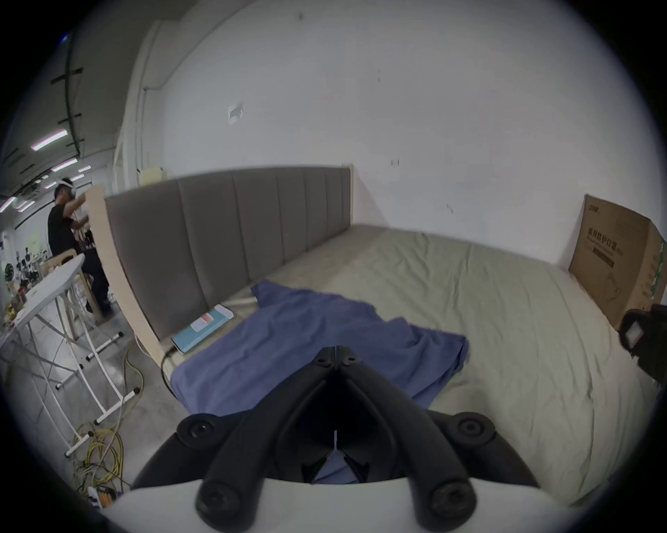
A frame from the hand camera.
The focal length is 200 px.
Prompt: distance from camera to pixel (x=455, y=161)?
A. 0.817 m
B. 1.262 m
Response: A.

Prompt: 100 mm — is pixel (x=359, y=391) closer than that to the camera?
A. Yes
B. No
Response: A.

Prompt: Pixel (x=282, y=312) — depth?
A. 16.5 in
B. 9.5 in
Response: A.

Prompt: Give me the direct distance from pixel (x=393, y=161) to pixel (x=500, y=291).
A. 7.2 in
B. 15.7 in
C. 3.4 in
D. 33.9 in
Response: D.

